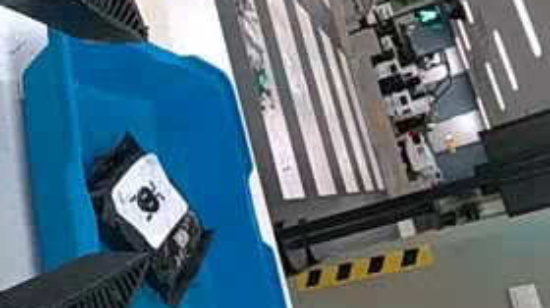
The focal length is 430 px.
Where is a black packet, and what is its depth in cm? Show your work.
Location: (138, 201)
Edge pixels: (96, 160), (196, 276)
Size in the image = sqrt((196 - 96)^2 + (276 - 160)^2) = 153 px
Physical size: about 13.2 cm
Depth = focal length * physical size / size in the image = 430 * 13.2 / 153 = 37.1 cm
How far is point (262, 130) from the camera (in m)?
2.734
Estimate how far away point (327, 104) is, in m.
4.564
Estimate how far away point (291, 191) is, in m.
2.920
